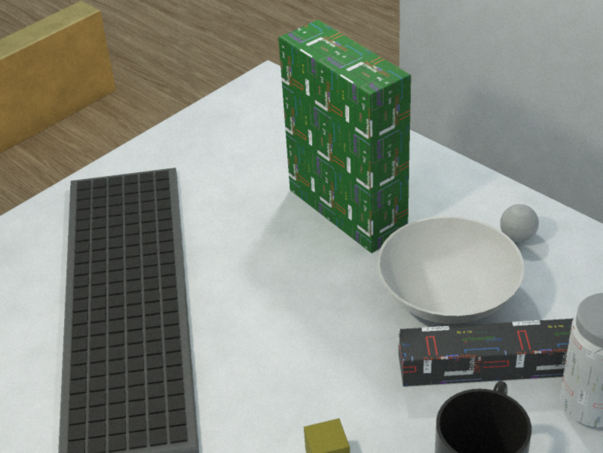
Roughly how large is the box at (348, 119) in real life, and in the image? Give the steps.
Real size ≈ 23.4 cm
Edge pixels: (342, 34), (358, 242)
Size in pixels = √((358 − 342)² + (242 − 34)²) = 209 px
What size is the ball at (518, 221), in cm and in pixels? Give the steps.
Real size ≈ 4.1 cm
Edge pixels: (505, 210), (533, 234)
Size in pixels = √((533 − 505)² + (234 − 210)²) = 37 px
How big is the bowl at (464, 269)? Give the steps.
Real size ≈ 15.1 cm
Edge pixels: (378, 269), (524, 269)
Size in pixels = 524 − 378 = 146 px
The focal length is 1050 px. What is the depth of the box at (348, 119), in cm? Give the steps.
Depth = focal length × real size / size in pixels = 1050 × 23.4 / 209 = 117.6 cm
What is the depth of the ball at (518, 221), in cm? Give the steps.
Depth = focal length × real size / size in pixels = 1050 × 4.1 / 37 = 116.4 cm
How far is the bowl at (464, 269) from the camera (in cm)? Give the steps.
Depth = focal length × real size / size in pixels = 1050 × 15.1 / 146 = 108.6 cm
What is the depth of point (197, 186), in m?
1.29
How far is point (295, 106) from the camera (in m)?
1.18
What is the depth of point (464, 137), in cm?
175.0
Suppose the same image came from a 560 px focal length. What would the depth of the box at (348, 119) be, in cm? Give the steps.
Depth = focal length × real size / size in pixels = 560 × 23.4 / 209 = 62.7 cm
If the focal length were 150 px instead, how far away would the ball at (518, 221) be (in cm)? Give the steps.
Depth = focal length × real size / size in pixels = 150 × 4.1 / 37 = 16.6 cm
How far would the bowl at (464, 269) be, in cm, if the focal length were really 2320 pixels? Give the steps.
Depth = focal length × real size / size in pixels = 2320 × 15.1 / 146 = 239.9 cm
